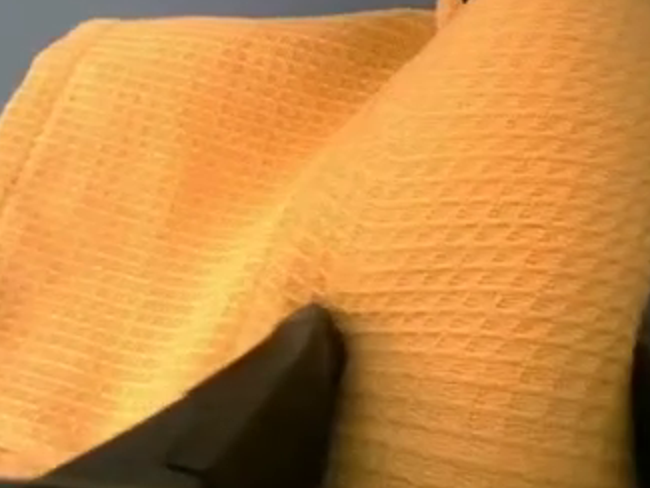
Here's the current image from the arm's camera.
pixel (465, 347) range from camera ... 3.6 in.
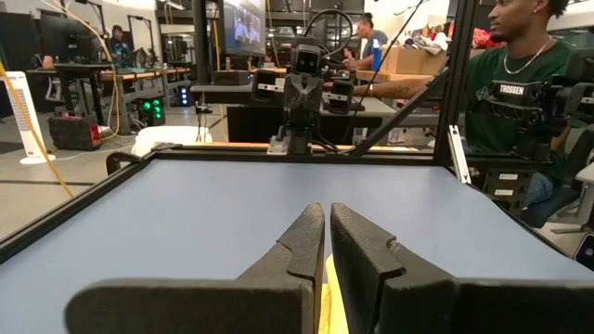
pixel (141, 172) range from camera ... 27.9 in.
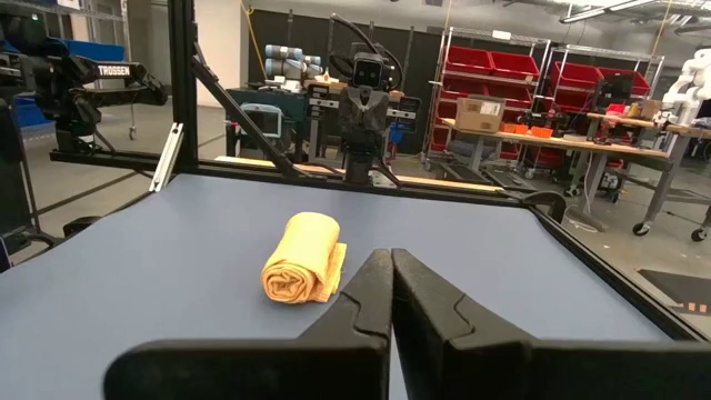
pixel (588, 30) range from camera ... 163.6 in.
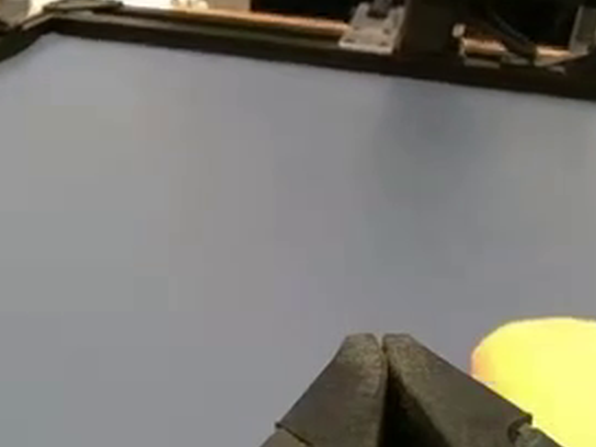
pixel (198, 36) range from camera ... 28.0 in.
